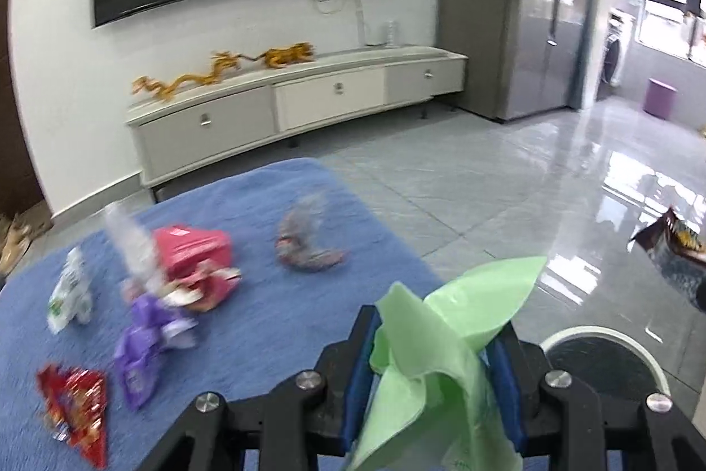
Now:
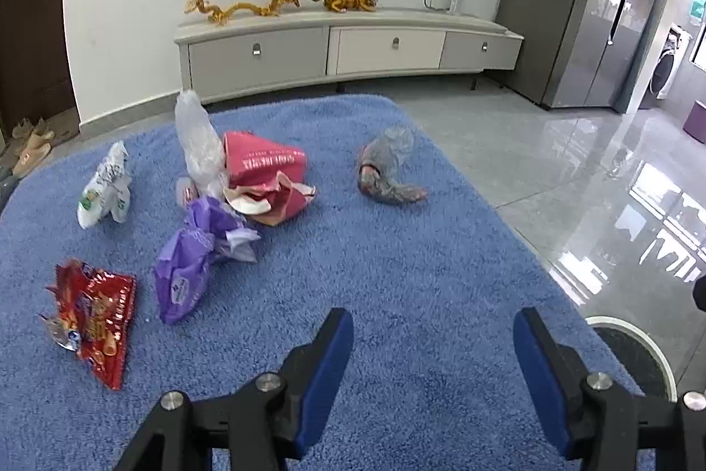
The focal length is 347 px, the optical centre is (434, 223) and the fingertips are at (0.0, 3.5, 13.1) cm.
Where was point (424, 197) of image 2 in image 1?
[342, 259]
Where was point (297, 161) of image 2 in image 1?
[223, 244]
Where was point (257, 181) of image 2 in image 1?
[188, 271]
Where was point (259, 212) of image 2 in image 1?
[191, 302]
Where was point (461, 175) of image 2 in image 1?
[382, 226]
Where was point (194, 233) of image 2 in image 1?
[137, 330]
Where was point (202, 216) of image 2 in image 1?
[141, 314]
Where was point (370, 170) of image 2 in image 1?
[285, 243]
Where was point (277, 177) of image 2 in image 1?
[201, 267]
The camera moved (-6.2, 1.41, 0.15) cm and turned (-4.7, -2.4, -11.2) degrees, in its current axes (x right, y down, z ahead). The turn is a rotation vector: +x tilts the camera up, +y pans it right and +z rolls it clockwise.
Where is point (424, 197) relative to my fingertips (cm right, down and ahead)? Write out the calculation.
Match in image 1: (342, 259)
Lens distortion: small
With the camera's turn undone = (342, 259) rotated by (4.7, 2.4, 11.2) degrees = (355, 213)
Parallax in x = 355 − 424 = -69 px
Pixels from centre = 355 − 434 = -79 px
Depth = (focal length × move right − pixels from centre × move ahead) / parallax = (347 × (-6.2) − (-79) × 0.15) / (-69) = (-2151.4 − (-11.85)) / (-69) = -2139.55 / (-69) = 31.0 cm
Right of the camera = (x − centre x) × depth / focal length = (424 − 434) × 31.0 / 347 = -0.9 cm
Down from the camera = (y − centre y) × depth / focal length = (197 − 223) × 31.0 / 347 = -2.3 cm
Offset = (right, down, depth) − fingertips = (-0.9, -2.3, 31.0) − (0.0, 3.5, 13.1) = (-0.9, -5.8, 17.9) cm
Between the fingers? no
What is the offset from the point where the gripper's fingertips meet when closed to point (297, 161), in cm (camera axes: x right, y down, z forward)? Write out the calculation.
Match in image 1: (223, 244)
Lens distortion: too large to triangulate
Depth ≈ 27.8 cm
Right of the camera ≈ -11.7 cm
Down from the camera ≈ -5.4 cm
Offset = (right, down, depth) − fingertips = (-11.7, -5.4, 27.8) − (0.0, 3.5, 13.1) = (-11.7, -8.9, 14.7) cm
Between the fingers? no
